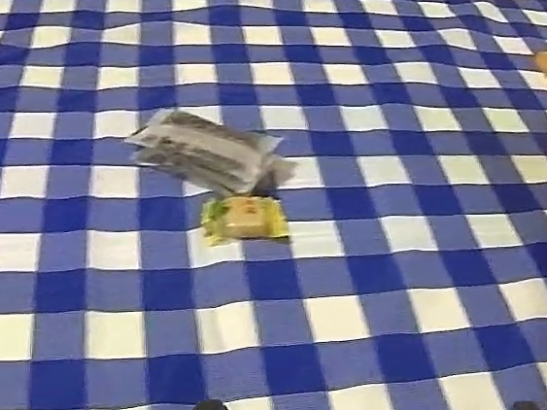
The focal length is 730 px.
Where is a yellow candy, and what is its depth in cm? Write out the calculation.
Location: (246, 217)
Edges: (201, 222), (283, 216)
Size in the image = √((283 − 201)² + (222 − 216)²) = 82 px
True size ≈ 4.7 cm
Depth = focal length × true size / size in the image = 730 × 4.7 / 82 = 41.8 cm
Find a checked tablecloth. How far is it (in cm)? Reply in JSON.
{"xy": [3, 246], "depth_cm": 35.6}
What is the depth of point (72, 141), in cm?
42.9
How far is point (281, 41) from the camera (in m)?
0.554
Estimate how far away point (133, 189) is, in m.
0.409
